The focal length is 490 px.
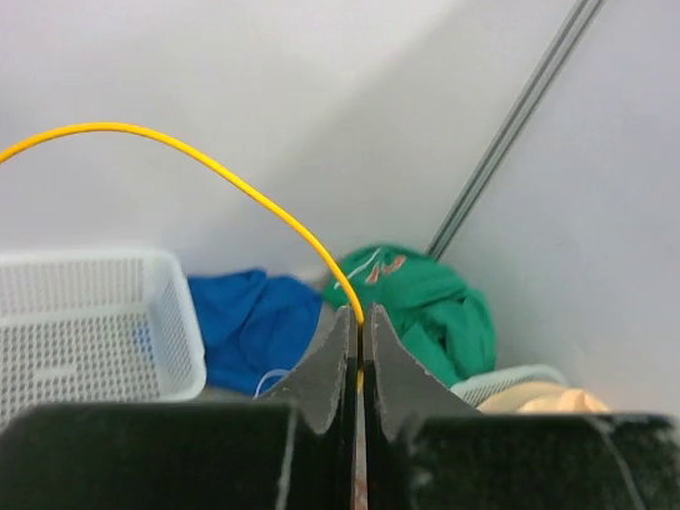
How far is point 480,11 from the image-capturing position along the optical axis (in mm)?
697

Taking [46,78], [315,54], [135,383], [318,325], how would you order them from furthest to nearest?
1. [318,325]
2. [135,383]
3. [315,54]
4. [46,78]

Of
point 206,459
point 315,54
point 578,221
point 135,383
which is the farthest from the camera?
point 578,221

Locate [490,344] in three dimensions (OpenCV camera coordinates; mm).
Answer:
(271, 161, 867)

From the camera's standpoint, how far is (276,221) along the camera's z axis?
0.853 metres

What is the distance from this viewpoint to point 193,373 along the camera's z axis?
656 millimetres

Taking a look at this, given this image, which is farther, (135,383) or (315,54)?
(135,383)

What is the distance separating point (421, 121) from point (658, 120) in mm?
354

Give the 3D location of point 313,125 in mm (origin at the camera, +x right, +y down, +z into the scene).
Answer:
(-39, -193, 733)

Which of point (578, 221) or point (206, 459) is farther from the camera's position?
point (578, 221)

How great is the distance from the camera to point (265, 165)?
0.752 m

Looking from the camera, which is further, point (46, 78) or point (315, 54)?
point (315, 54)

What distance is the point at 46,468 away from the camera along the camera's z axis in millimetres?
33

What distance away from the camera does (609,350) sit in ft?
2.546

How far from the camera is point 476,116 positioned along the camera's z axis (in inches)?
33.82

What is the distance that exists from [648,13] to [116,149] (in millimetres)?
769

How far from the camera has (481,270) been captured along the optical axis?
3.294 feet

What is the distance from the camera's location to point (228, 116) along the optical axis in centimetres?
66.7

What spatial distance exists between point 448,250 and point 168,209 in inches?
23.88

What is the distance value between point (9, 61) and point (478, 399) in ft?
2.552

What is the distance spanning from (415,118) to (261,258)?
0.369 metres

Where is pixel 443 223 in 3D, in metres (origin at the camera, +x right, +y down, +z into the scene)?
(0.226, -0.070, 1.063)

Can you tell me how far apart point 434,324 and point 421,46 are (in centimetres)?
44.3
